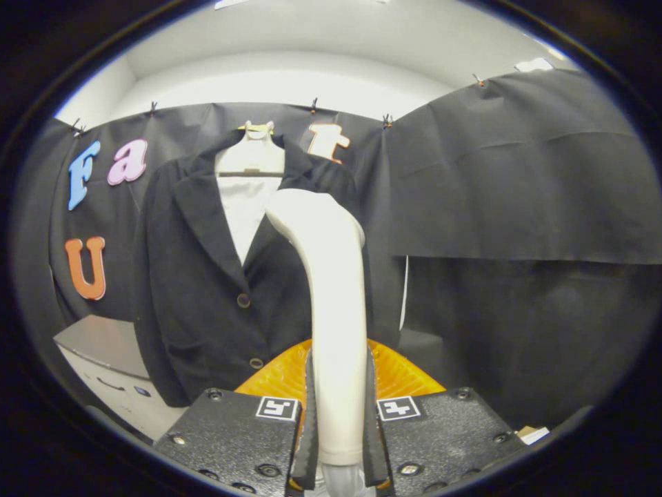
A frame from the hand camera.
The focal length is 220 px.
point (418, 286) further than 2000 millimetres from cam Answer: no
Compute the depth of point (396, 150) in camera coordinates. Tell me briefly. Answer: Somewhere near 929 millimetres.
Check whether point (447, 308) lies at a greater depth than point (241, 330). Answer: yes
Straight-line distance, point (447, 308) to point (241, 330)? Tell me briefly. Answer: About 776 millimetres, straight-line.
